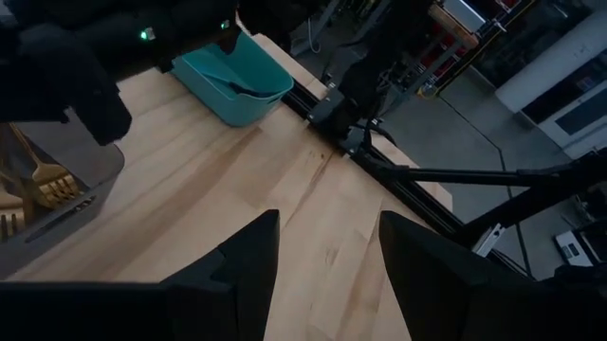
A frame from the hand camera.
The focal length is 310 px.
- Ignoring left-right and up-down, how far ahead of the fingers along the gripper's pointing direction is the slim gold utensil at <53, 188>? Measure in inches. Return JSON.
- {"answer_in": 6.4}
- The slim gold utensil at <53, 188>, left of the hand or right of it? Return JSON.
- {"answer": "left"}
